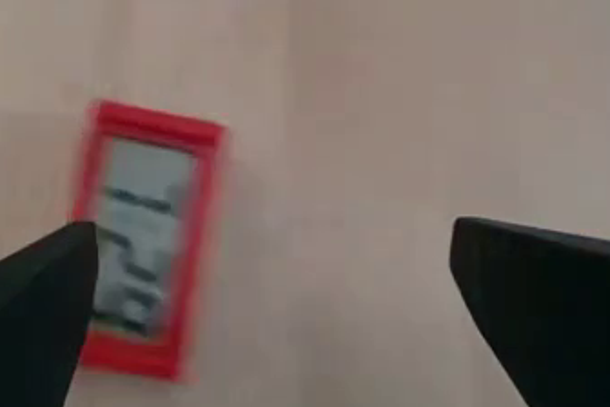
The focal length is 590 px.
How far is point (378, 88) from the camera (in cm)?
17.8
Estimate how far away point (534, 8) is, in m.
0.197
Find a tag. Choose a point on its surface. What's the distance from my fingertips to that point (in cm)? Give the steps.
Where the fingertips would meet: pixel (284, 248), depth ≈ 10.9 cm
Tag: pixel (144, 235), depth ≈ 14.1 cm
Forward = object depth - fingertip depth = 14.1 - 10.9 = 3.2 cm
Right of the fingertips ≈ -3.0 cm
Down from the fingertips ≈ 0.2 cm
Total distance = √(forward² + right² + down²) = √(3.2² + (-3.0)² + 0.2²) = 4.4 cm
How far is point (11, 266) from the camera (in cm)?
8.5
